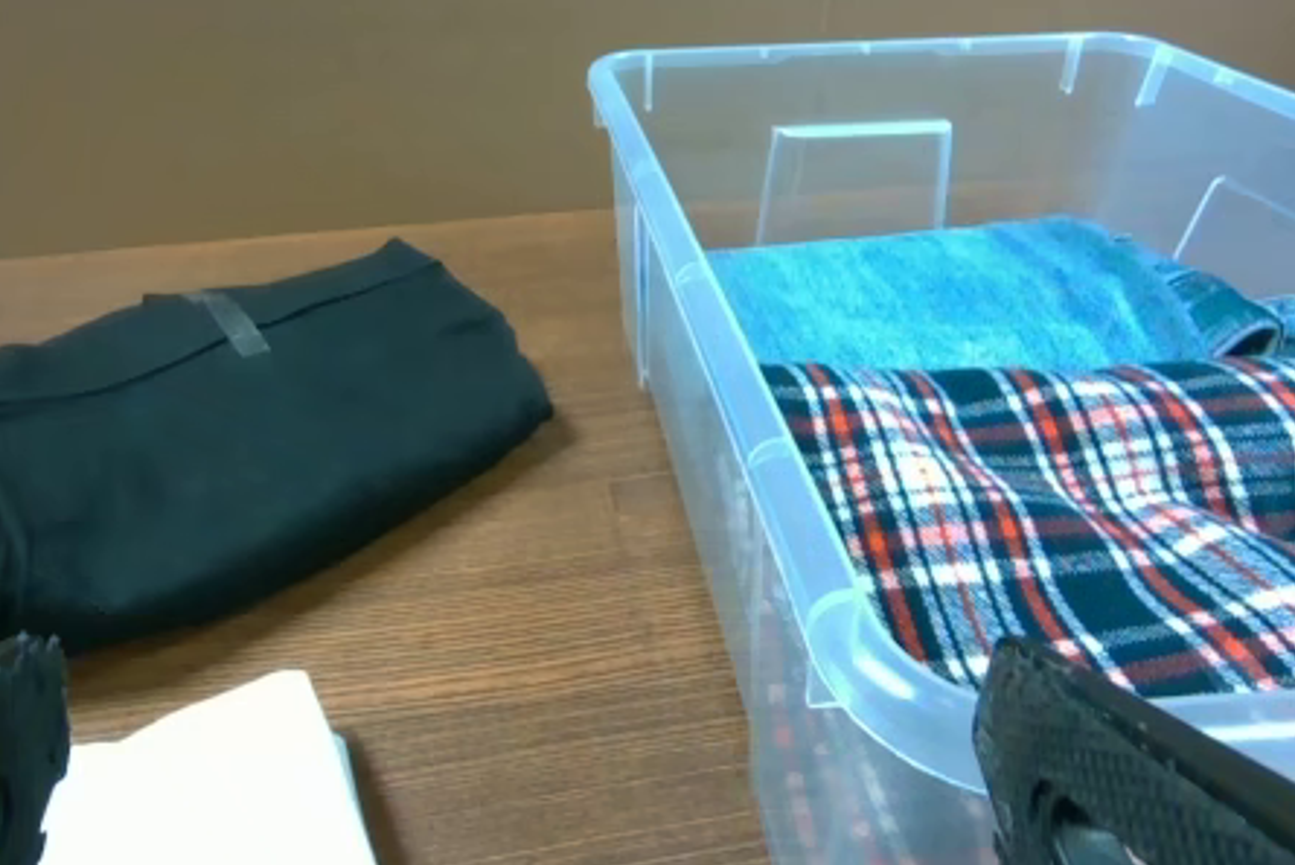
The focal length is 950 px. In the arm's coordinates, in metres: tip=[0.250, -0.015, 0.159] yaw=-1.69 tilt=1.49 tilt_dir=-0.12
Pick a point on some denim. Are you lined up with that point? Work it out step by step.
Denim: pixel (1040, 292)
Spot straight below the gripper: below the image
Error right in the image ≈ 0.203 m
Error up in the image ≈ 0.272 m
Image right, in the arm's axes = (cos(yaw), sin(yaw)) = (cos(-1.69), sin(-1.69)) = (-0.119, -0.993)
Image up, in the arm's axes = (-sin(yaw), cos(yaw)) = (0.993, -0.119)
Move = error right · image right + error up · image up = 0.203 · (-0.119, -0.993) + 0.272 · (0.993, -0.119) = (0.246, -0.234) m
Target = tip + move = (0.250, -0.015) + (0.246, -0.234) = (0.496, -0.249) m
Length of the move = √(0.246² + (-0.234)²) = 0.340 m
Lined up (within 0.02 m)? 0.340 ≥ 0.02, so no
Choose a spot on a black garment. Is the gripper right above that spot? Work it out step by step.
Black garment: pixel (161, 464)
Spot straight below the gripper: below the image
Error right in the image ≈ -0.138 m
Error up in the image ≈ 0.210 m
Image right, in the arm's axes = (cos(yaw), sin(yaw)) = (cos(-1.69), sin(-1.69)) = (-0.119, -0.993)
Image up, in the arm's axes = (-sin(yaw), cos(yaw)) = (0.993, -0.119)
Move = error right · image right + error up · image up = -0.138 · (-0.119, -0.993) + 0.210 · (0.993, -0.119) = (0.225, 0.112) m
Target = tip + move = (0.250, -0.015) + (0.225, 0.112) = (0.475, 0.097) m
Length of the move = √(0.225² + 0.112²) = 0.251 m
Lined up (within 0.02 m)? 0.251 ≥ 0.02, so no
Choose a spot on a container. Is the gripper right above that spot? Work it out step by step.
Container: pixel (865, 138)
Spot straight below the gripper: below the image
Error right in the image ≈ 0.165 m
Error up in the image ≈ 0.390 m
Image right, in the arm's axes = (cos(yaw), sin(yaw)) = (cos(-1.69), sin(-1.69)) = (-0.119, -0.993)
Image up, in the arm's axes = (-sin(yaw), cos(yaw)) = (0.993, -0.119)
Move = error right · image right + error up · image up = 0.165 · (-0.119, -0.993) + 0.390 · (0.993, -0.119) = (0.368, -0.210) m
Target = tip + move = (0.250, -0.015) + (0.368, -0.210) = (0.618, -0.225) m
Length of the move = √(0.368² + (-0.210)²) = 0.424 m
Lined up (within 0.02 m)? 0.424 ≥ 0.02, so no
